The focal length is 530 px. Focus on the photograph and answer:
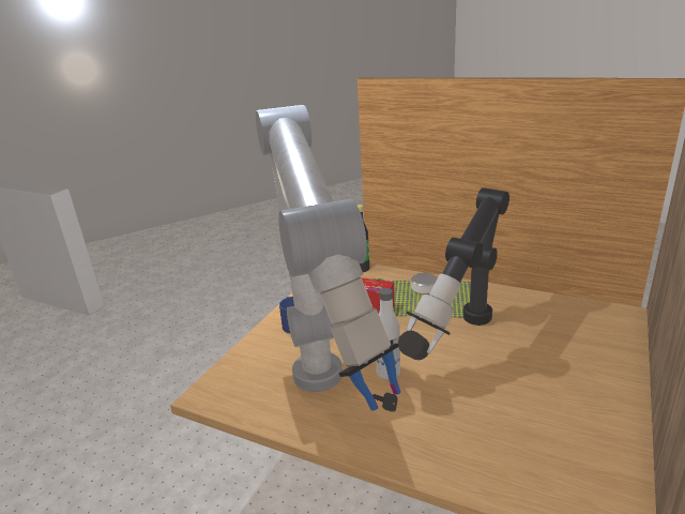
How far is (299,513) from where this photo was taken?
172.3 centimetres

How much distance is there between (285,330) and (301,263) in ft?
2.727

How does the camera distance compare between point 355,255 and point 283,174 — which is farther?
point 283,174

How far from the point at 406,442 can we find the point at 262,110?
0.760m

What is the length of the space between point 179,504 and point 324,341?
3.220 ft

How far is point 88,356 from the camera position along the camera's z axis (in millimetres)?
2595

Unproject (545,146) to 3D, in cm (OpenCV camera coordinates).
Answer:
(67.5, -36.9, 175.1)

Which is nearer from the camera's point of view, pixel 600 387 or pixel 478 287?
pixel 600 387

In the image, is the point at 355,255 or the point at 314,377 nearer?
the point at 355,255

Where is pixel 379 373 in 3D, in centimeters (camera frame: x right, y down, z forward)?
(9.1, 28.6, 129.7)

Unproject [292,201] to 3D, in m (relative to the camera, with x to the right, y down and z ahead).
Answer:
(-0.075, -0.083, 0.796)

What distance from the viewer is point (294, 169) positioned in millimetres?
869

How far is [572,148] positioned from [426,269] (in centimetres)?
72.1

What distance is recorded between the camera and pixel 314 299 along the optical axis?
120.0 cm

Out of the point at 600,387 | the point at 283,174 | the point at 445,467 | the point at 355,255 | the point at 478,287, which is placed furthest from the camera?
the point at 478,287

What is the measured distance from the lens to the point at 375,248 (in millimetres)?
2224

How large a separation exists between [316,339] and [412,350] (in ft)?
0.735

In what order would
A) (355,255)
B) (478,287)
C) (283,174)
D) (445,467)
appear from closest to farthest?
1. (355,255)
2. (283,174)
3. (445,467)
4. (478,287)

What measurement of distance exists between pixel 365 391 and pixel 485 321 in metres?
0.825

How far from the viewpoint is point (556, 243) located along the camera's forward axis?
73.79 inches

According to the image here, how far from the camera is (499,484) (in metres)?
0.998

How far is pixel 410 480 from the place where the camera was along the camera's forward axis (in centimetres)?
101.9

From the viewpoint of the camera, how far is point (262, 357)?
1404 millimetres
